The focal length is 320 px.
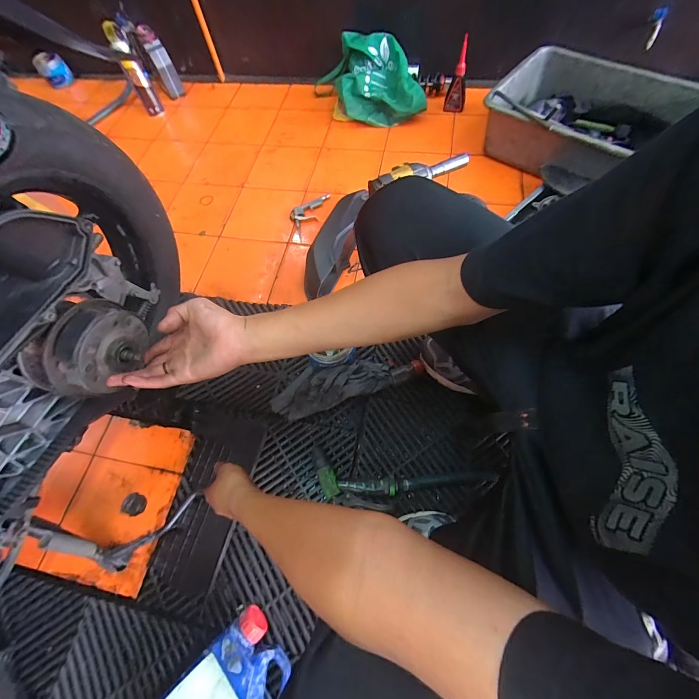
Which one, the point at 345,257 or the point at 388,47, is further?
the point at 388,47

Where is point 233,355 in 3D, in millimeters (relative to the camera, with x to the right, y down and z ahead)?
(-133, 7, 369)

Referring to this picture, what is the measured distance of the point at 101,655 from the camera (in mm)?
505

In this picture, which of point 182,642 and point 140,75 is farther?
point 140,75

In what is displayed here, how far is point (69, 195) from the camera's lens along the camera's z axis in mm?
471

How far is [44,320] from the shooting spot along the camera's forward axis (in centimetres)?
35.0

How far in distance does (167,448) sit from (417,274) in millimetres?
587

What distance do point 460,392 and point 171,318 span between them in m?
0.521

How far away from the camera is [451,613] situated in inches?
7.31

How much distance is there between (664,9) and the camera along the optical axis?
31.94 inches

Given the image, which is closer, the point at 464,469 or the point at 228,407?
the point at 464,469

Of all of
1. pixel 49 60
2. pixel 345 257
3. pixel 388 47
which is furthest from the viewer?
pixel 49 60

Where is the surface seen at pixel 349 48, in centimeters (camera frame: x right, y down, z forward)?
(-0.1, -88.2, 93.9)

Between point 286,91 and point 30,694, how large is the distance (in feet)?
5.097

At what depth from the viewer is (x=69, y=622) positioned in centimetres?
52.4

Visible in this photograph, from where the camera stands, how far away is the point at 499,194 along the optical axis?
0.929m

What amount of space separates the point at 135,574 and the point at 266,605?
0.761 feet

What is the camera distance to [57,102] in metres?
0.953

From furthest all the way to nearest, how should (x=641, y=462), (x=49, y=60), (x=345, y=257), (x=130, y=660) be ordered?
1. (x=49, y=60)
2. (x=345, y=257)
3. (x=130, y=660)
4. (x=641, y=462)

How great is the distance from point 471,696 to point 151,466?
641 mm

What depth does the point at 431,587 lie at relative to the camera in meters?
0.200

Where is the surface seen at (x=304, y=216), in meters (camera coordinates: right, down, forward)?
(-0.123, -0.364, 0.875)

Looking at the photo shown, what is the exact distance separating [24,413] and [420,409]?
1.999ft
